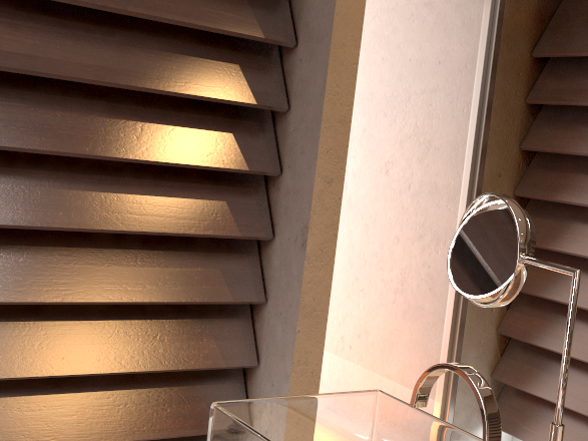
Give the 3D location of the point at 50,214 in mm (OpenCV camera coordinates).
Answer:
(-609, -16, 2300)

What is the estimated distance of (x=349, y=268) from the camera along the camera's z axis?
3.22 m

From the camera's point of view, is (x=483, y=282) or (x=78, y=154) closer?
(x=483, y=282)

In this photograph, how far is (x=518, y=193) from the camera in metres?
3.53

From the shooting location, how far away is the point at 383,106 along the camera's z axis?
3.21 meters

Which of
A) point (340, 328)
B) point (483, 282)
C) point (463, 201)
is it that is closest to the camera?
point (483, 282)

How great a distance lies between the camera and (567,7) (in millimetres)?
3506

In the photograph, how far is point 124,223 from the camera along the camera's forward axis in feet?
7.86

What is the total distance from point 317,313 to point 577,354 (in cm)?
124

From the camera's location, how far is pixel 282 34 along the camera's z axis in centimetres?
256

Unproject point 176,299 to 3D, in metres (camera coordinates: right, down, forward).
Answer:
(-0.32, 0.21, 2.50)

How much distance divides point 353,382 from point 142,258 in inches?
44.9

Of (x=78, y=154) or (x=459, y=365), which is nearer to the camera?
(x=459, y=365)

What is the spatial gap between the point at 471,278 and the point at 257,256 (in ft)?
4.37

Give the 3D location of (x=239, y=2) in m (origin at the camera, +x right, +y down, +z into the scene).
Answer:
(-0.15, -0.62, 2.52)

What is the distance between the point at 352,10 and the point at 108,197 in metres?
0.84

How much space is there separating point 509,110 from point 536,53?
0.84 ft

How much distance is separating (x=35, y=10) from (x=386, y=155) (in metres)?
1.41

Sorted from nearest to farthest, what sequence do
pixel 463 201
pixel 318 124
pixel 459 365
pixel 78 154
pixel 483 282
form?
pixel 459 365
pixel 483 282
pixel 78 154
pixel 318 124
pixel 463 201

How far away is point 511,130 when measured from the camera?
11.5 feet

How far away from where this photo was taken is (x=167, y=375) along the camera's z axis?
8.55ft

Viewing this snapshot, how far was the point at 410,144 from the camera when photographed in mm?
3293
